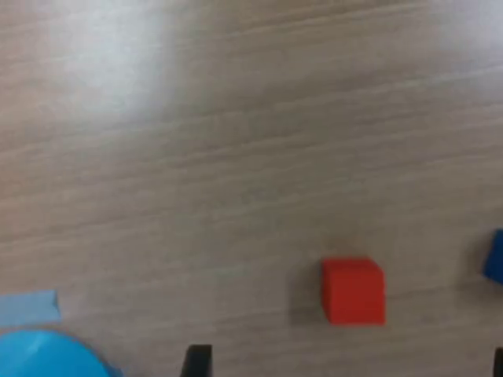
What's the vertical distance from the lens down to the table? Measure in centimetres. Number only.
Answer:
24.3
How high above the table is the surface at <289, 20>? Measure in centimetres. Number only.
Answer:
0.0
